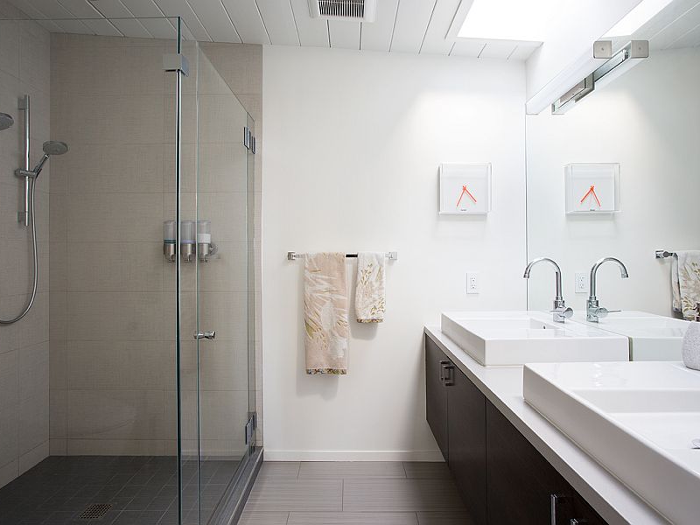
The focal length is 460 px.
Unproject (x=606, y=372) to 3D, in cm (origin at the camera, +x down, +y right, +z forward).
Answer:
(29, 69, 125)

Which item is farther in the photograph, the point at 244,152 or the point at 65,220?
the point at 244,152

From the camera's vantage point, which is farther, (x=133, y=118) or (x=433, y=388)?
(x=433, y=388)

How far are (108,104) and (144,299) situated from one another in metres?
0.62

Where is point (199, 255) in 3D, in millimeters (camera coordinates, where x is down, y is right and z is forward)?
(-26, -527, 1601)

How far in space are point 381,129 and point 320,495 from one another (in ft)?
6.31

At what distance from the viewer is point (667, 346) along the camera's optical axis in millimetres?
1451

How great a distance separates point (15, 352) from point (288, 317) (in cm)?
137

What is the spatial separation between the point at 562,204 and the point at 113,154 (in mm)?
1839

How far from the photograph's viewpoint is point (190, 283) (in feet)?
4.98

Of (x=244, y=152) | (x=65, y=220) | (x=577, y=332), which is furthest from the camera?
(x=244, y=152)

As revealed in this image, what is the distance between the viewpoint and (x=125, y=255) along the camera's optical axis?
4.68ft

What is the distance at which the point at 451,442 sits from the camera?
1972 mm

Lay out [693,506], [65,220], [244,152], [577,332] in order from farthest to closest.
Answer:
[244,152], [577,332], [65,220], [693,506]

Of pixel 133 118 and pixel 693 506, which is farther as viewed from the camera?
pixel 133 118

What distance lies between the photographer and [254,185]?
2.54 m

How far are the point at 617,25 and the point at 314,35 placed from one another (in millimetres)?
1393

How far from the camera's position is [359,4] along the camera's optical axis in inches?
81.3

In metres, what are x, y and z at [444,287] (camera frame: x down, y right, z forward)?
(0.14, 0.53, 2.61)

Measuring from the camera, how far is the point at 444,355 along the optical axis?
2.11 metres

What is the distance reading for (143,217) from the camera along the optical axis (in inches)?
56.2

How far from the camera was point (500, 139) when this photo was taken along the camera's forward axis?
2.61 m

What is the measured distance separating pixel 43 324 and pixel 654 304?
1.91 metres
